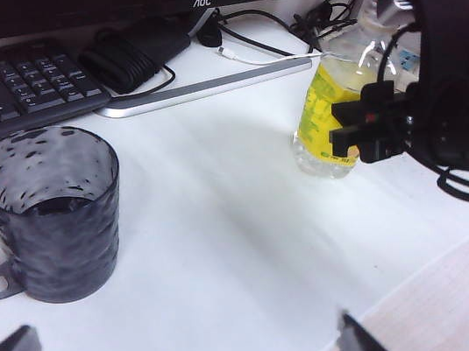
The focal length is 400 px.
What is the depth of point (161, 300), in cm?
28.9
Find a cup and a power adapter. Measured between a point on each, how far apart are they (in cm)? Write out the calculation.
Cup: at (52, 216), depth ≈ 21.0 cm
Power adapter: at (133, 46), depth ≈ 46.3 cm
Gap across the image ≈ 17.1 cm
Depth gap = 46.3 − 21.0 = 25.3 cm
Total distance = √(gap across the image² + depth gap²) = √(17.1² + 25.3²) = 30.5 cm
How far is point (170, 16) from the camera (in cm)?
53.0
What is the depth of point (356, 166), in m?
0.435
